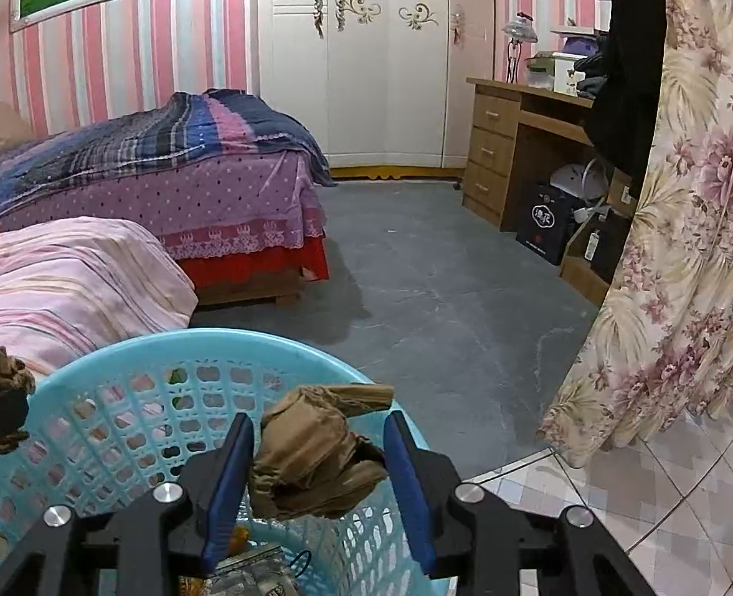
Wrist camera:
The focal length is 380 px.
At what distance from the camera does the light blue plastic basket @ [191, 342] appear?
22.7 cm

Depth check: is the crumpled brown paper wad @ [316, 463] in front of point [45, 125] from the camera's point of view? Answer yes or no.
yes

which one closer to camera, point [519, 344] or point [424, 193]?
point [519, 344]

